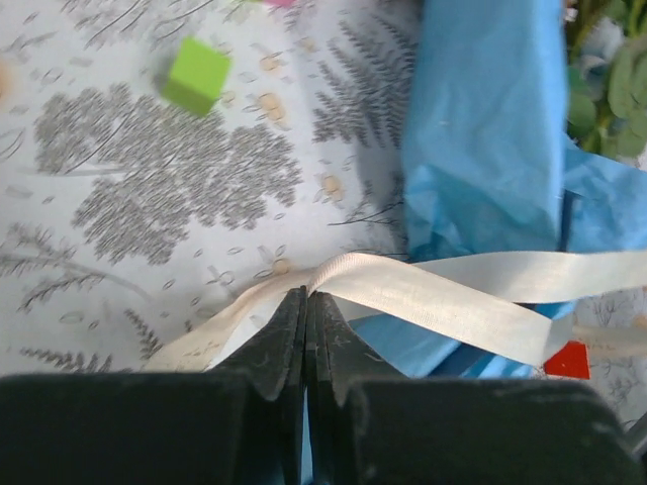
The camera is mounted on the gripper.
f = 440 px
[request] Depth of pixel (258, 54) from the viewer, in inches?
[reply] That's 10.0 inches.
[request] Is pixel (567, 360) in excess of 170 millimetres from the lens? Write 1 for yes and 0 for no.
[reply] 1
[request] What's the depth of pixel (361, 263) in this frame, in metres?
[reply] Looks like 0.156 metres.
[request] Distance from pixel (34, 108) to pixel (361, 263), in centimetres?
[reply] Estimated: 16.3 centimetres.
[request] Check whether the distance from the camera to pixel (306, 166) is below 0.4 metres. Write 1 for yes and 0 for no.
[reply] 1
